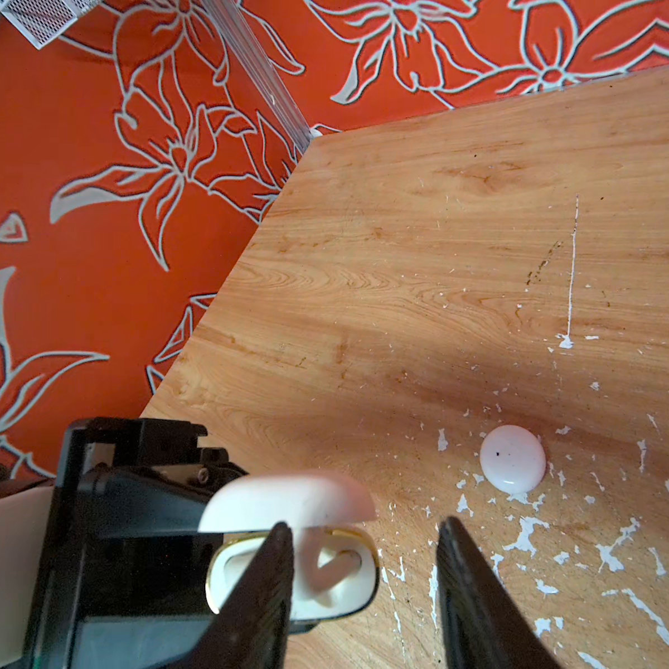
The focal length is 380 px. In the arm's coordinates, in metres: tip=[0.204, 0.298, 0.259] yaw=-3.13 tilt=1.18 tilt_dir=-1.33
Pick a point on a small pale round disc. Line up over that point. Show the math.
Small pale round disc: at (511, 451)
Going straight down, the gripper lands at: (534, 594)
Gap right in the picture ≈ 0.010 m (measured in the arm's xy plane; from this camera angle, the point appears left of the landing spot)
Gap up in the picture ≈ 0.087 m
Picture right, in the arm's axes = (cos(yaw), sin(yaw)) = (cos(-3.13), sin(-3.13)) = (-1.000, -0.012)
Picture up, in the arm's axes = (-sin(yaw), cos(yaw)) = (0.012, -1.000)
Move = gap right × picture right + gap up × picture up = 0.010 × (-1.000, -0.012) + 0.087 × (0.012, -1.000) = (-0.009, -0.087) m
Goal = tip + move = (0.204, 0.298) + (-0.009, -0.087) = (0.195, 0.211) m
Length of the move = √((-0.009)² + (-0.087)²) = 0.087 m
Lined up already (within 0.02 m)? 0.087 ≥ 0.02, so no
